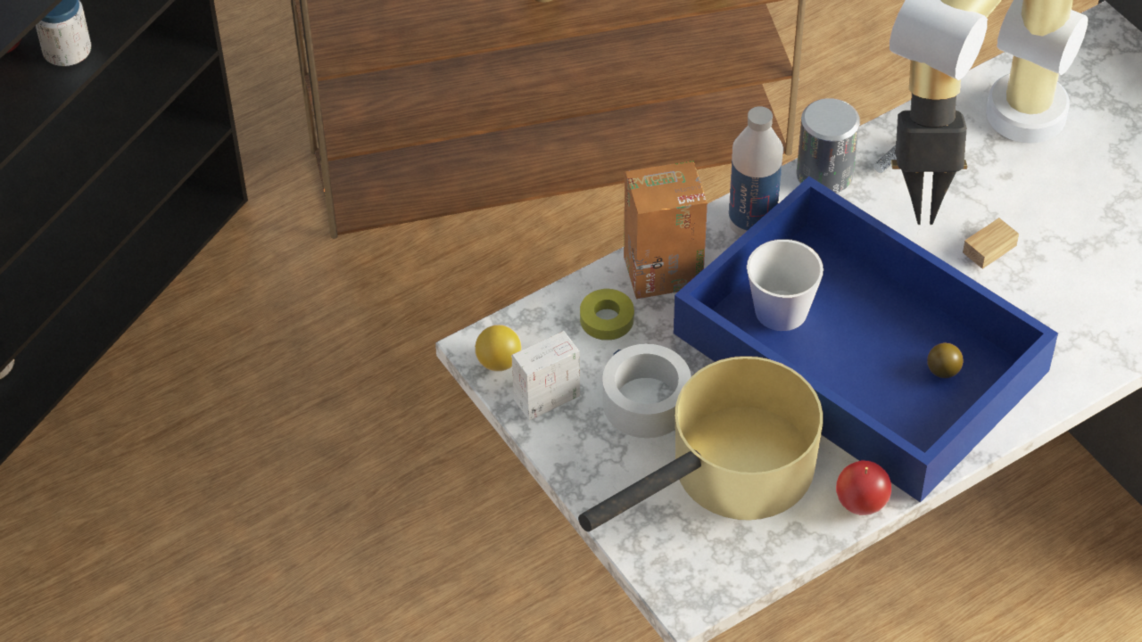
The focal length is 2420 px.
**Question:** farther from camera: the spot at pixel (47,246) or the box at pixel (546,375)?
(A) the spot at pixel (47,246)
(B) the box at pixel (546,375)
**Answer:** A

**Question:** How far from the camera would you say the ball at pixel (945,360) is?
(A) 2.9 meters
(B) 1.7 meters
**Answer:** A

**Question:** Looking at this photo, what's the depth of the spot at pixel (669,479)?
(A) 4.0 meters
(B) 2.7 meters
**Answer:** B

**Question:** What margin of depth does the spot at pixel (937,521) have over the spot at pixel (657,501)?
(A) 1.0 meters
(B) 0.6 meters
**Answer:** A

**Question:** Depth of the spot at pixel (747,485) from the viewer?
(A) 1.0 meters
(B) 0.6 meters
(C) 1.6 meters
(D) 2.7 meters
**Answer:** D

**Question:** The spot at pixel (335,321) vs the spot at pixel (860,398), which is nearer the lens?
(A) the spot at pixel (860,398)
(B) the spot at pixel (335,321)
**Answer:** A

